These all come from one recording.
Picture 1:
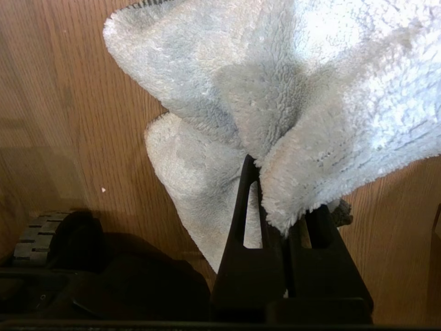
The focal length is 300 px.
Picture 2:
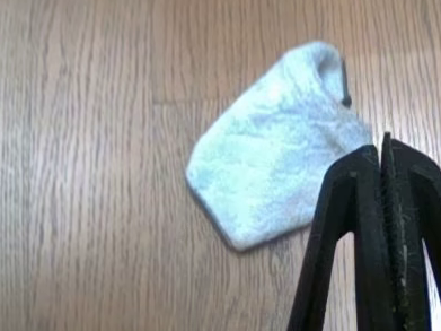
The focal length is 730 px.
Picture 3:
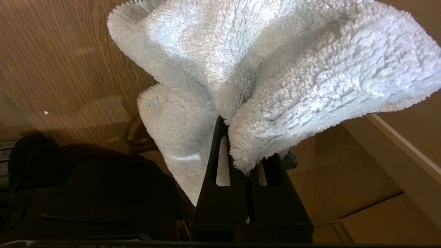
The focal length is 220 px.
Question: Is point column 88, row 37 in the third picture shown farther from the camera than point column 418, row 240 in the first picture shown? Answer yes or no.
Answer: no

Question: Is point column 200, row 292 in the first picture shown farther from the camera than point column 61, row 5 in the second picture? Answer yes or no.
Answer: no

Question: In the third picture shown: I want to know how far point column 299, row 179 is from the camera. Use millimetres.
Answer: approximately 806mm

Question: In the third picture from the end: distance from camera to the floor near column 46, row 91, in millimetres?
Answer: approximately 471mm

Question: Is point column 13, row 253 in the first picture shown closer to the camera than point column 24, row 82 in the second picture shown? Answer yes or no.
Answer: yes

